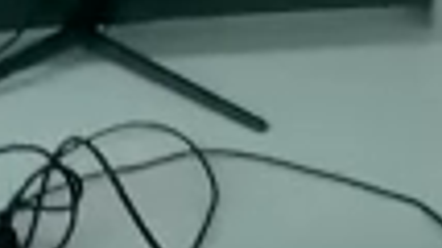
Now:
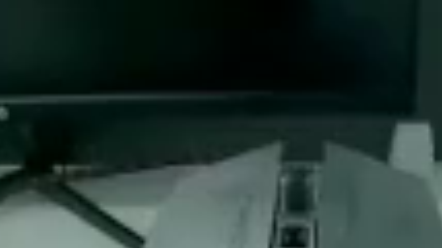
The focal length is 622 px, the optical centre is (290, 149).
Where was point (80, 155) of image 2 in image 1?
[122, 12]
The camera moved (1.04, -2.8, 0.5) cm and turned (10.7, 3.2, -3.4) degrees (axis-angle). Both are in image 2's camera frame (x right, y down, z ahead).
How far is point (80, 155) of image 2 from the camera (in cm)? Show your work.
Same point in image 1: (122, 12)
Lens distortion: too large to triangulate
Depth ≈ 57.4 cm
